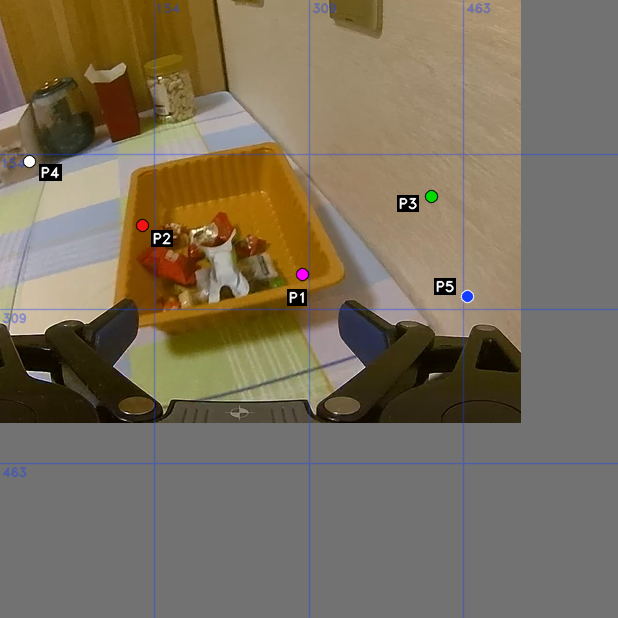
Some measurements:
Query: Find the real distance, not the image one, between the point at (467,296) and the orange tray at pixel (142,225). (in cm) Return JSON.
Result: {"estimate_cm": 35.9}
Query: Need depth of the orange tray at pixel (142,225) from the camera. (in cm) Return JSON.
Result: {"estimate_cm": 40.8}
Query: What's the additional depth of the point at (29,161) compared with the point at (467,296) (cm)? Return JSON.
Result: {"estimate_cm": 36.4}
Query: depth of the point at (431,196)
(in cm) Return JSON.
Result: {"estimate_cm": 28.2}
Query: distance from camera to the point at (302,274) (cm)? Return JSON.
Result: {"estimate_cm": 37.5}
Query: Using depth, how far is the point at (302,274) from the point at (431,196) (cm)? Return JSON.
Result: {"estimate_cm": 16.2}
